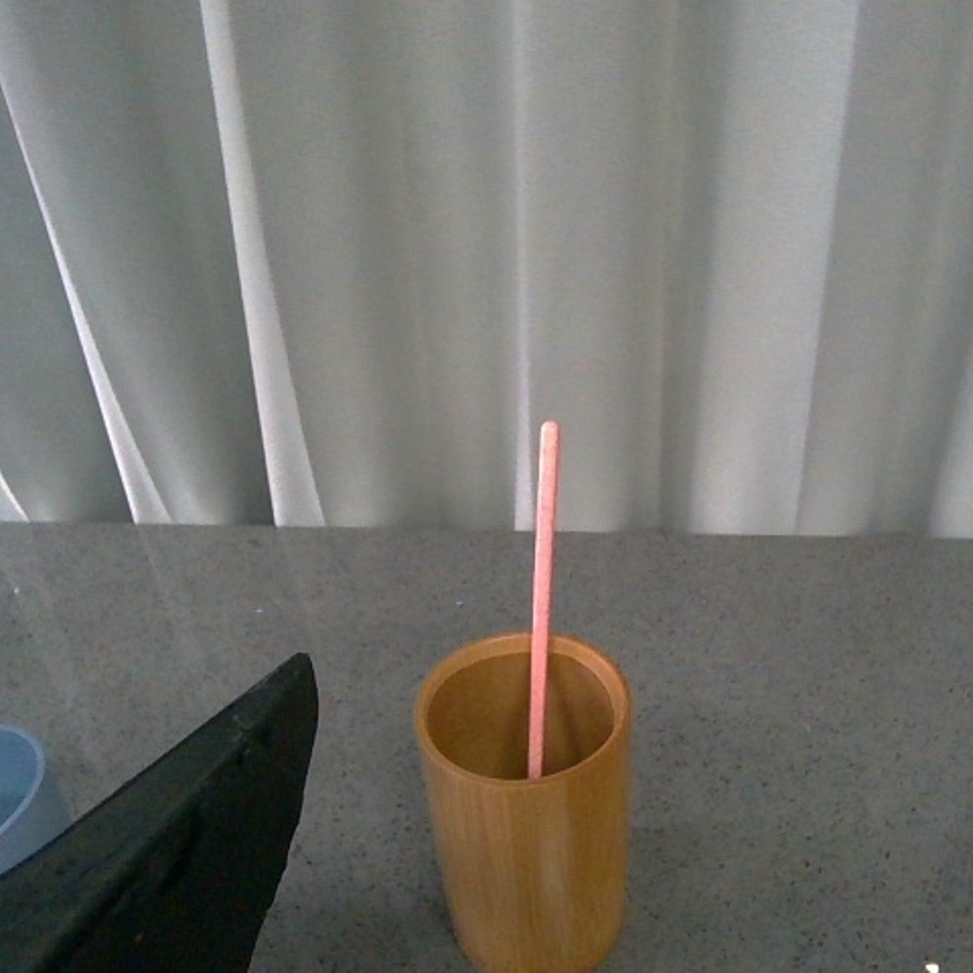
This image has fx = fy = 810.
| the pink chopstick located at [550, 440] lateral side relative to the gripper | Left |
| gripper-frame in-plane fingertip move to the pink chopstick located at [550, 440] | 1.5cm left; 7.6cm down |
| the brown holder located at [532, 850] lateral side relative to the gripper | Left |
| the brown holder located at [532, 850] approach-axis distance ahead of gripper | 11.4cm |
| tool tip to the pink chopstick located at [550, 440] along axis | 22.1cm |
